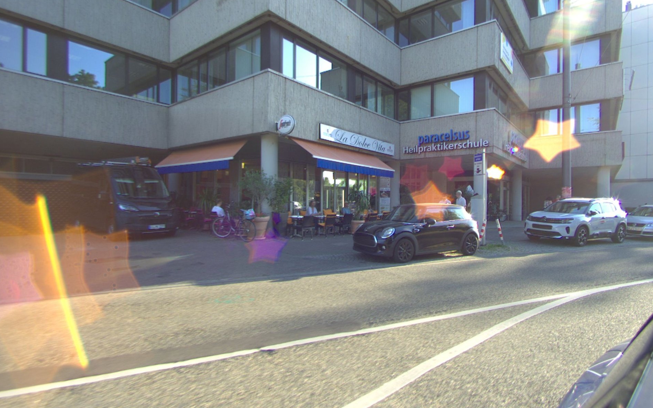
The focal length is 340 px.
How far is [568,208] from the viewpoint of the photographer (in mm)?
12839

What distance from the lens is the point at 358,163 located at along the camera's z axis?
1365cm

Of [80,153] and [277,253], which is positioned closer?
[277,253]

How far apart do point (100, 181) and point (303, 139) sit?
7082 millimetres

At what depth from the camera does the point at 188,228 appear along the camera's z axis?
1422 centimetres

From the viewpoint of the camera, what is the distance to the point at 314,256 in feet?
30.1

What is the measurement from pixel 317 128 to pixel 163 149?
787cm

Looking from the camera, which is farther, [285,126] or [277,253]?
[285,126]

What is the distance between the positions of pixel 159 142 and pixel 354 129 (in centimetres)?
885

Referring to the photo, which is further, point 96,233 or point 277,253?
point 96,233

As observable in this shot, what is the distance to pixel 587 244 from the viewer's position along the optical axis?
11924 millimetres

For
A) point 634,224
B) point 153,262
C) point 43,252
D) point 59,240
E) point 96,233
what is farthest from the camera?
point 634,224

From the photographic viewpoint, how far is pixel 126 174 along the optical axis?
37.7 ft

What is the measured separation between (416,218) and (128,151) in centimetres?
1363

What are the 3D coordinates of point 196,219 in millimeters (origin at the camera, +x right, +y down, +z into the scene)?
(-5472, 611, 14249)

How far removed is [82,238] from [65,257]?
305 centimetres

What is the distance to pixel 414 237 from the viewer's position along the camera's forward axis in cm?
868

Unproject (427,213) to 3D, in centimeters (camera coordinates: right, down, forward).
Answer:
(298, 26, 1011)

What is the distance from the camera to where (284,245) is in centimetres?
1048

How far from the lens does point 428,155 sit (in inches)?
713

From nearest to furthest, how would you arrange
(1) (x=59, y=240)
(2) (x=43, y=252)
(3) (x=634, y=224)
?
1. (2) (x=43, y=252)
2. (1) (x=59, y=240)
3. (3) (x=634, y=224)

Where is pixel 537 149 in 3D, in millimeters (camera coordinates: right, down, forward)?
(14013, -3499, 22779)

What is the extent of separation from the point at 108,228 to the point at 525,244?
13.8 metres
